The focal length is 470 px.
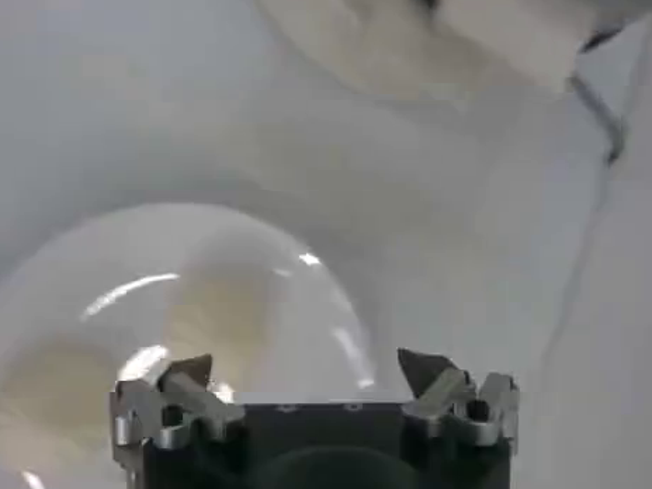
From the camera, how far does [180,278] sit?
0.340m

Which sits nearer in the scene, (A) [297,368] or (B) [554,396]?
(A) [297,368]

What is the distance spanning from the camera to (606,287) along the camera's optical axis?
490mm

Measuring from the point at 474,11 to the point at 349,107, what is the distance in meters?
0.207

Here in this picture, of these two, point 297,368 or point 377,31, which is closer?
point 377,31

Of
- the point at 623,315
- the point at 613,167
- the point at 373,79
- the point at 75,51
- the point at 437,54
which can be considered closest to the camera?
the point at 437,54

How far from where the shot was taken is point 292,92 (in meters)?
0.386

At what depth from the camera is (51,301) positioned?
0.992 feet

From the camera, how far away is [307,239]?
0.394 m

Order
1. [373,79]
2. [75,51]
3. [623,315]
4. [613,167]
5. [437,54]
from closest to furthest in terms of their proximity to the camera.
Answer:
1. [437,54]
2. [75,51]
3. [373,79]
4. [623,315]
5. [613,167]

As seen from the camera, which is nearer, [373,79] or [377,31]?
[377,31]

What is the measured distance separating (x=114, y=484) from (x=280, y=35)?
0.371m

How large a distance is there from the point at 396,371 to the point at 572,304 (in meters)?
0.218

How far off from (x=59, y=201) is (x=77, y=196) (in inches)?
0.50

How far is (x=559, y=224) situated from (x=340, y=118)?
27.2cm

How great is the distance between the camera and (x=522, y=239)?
0.494 m

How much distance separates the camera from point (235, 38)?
36.3 cm

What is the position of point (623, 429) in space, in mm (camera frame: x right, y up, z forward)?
(260, -162, 423)

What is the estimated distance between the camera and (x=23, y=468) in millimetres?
300

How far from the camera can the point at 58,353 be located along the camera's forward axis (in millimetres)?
307

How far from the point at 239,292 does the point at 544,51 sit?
0.250 m

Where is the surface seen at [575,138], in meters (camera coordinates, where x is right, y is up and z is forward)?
(0.266, 0.114, 0.521)

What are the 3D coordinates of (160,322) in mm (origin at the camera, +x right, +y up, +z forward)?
(-123, -58, 336)
